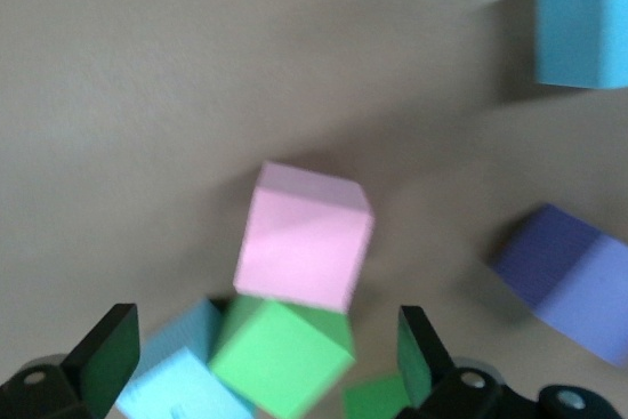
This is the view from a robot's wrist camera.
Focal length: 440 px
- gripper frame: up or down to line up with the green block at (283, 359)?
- down
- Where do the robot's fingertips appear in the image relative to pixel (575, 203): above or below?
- below
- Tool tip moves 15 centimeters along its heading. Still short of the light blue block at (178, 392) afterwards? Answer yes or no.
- no
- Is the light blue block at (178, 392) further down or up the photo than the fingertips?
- down
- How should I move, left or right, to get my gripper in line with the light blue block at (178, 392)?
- left
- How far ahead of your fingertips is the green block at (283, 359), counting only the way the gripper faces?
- about 88 millimeters
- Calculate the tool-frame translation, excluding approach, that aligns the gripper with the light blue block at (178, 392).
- left 59 millimeters / down 80 millimeters
